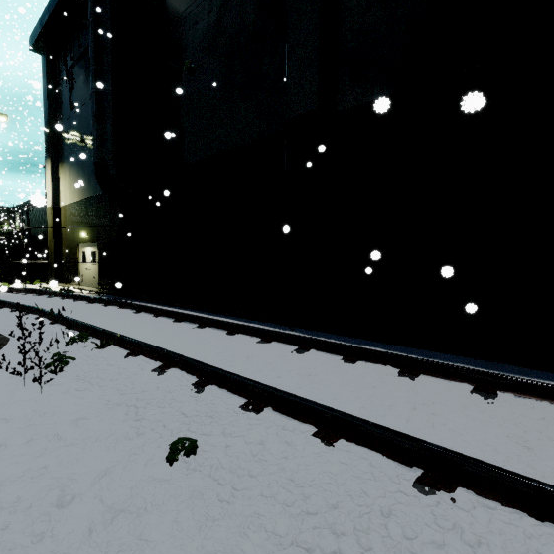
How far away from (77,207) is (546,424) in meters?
21.5

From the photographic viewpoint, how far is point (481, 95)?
53.6 inches

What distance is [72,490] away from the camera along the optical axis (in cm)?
214

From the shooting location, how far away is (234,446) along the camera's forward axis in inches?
102

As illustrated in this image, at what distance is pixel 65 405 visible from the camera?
342cm

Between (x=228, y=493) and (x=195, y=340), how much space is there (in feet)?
13.1

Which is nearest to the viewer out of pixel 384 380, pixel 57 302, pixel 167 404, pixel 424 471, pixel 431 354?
pixel 424 471

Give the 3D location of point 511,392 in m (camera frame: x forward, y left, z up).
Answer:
(3.65, -2.63, -1.32)

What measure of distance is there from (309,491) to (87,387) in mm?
3167

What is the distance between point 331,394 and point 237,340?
277 cm

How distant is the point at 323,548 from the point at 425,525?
0.60 meters

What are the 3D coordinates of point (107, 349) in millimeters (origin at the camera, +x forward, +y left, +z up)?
(5196, 2842, -1236)

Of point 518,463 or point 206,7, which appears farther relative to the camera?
point 206,7

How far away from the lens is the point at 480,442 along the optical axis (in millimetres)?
2698

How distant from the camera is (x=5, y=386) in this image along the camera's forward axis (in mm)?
3886

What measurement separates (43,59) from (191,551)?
27.7m

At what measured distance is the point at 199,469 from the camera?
7.90 feet

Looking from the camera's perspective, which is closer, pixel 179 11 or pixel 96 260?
pixel 179 11

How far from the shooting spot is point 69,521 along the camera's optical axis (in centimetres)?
189

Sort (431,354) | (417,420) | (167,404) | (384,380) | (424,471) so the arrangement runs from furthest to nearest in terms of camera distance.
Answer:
1. (431,354)
2. (384,380)
3. (167,404)
4. (417,420)
5. (424,471)

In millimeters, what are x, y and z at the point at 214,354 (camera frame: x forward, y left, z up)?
(4981, 997, -1250)

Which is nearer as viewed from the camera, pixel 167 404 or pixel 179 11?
pixel 167 404

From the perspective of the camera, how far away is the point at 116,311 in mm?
8804
